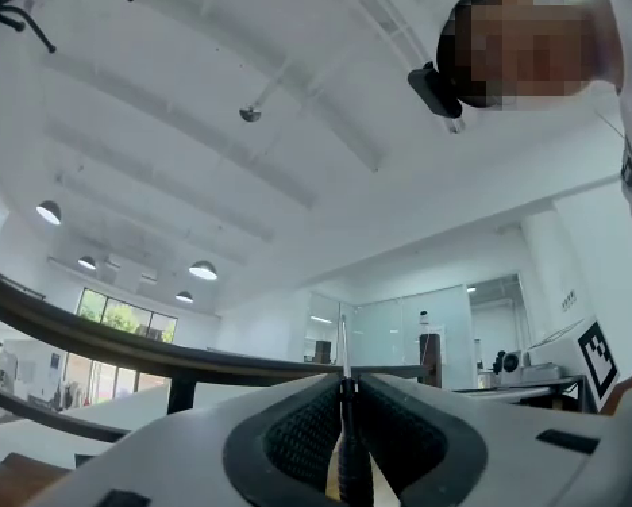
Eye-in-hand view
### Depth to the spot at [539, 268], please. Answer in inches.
92.4 in.

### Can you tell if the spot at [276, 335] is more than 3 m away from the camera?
Yes.

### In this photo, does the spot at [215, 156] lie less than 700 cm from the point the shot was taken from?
Yes.

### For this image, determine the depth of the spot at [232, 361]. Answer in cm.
48.0 cm.

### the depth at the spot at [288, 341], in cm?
401.7 cm.

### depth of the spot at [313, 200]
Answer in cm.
449.9 cm.

